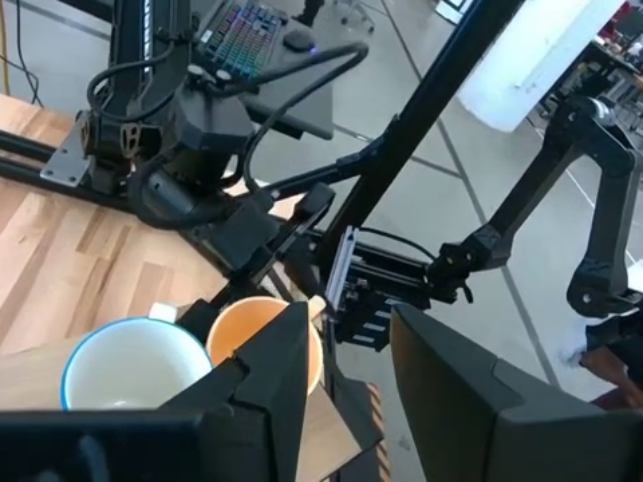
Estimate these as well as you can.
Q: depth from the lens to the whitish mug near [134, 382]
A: Its depth is about 0.29 meters.
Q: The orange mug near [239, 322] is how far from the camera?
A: Looks like 0.33 meters.
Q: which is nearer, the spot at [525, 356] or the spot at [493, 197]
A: Closer: the spot at [525, 356]
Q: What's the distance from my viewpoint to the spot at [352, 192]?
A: 0.66 meters from the camera.
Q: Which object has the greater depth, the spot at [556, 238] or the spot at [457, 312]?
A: The spot at [556, 238] is the farther one.
